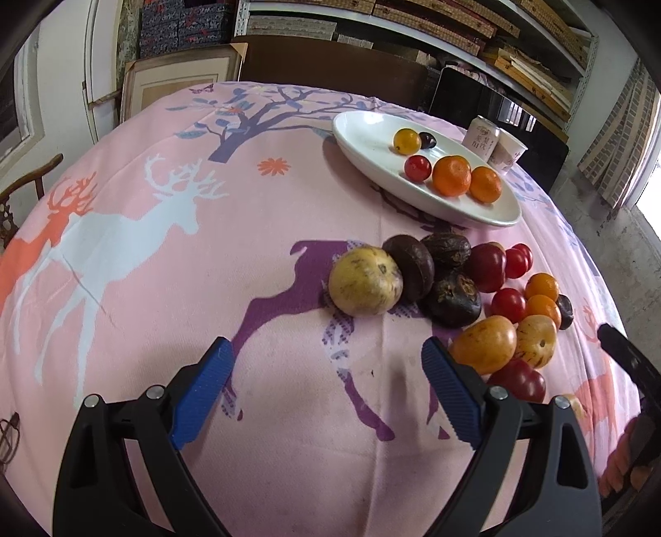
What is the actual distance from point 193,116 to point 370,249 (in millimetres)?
357

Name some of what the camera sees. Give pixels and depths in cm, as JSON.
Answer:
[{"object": "white oval plate", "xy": [364, 124], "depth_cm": 31.0}, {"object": "pink deer-print tablecloth", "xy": [165, 248], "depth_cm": 14.7}]

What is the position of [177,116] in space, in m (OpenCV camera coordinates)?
(-0.229, -0.239, 0.286)

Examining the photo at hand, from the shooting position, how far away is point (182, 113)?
0.967 feet

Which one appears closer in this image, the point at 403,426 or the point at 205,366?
the point at 205,366

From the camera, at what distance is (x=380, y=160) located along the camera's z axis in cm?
27.2

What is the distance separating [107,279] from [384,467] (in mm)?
193

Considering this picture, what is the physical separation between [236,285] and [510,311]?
19.3 cm

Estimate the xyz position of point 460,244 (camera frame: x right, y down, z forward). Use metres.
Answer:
(0.095, -0.020, 0.161)

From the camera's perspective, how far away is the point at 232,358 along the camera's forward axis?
11.3cm

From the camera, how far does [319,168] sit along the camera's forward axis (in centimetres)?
24.0

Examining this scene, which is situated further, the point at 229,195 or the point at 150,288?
the point at 229,195

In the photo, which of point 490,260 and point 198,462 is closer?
point 198,462

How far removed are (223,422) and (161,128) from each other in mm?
355

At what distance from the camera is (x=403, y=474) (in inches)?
3.67

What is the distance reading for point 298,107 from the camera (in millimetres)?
361

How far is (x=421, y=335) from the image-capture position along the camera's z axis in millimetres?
149

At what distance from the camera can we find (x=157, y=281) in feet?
0.428
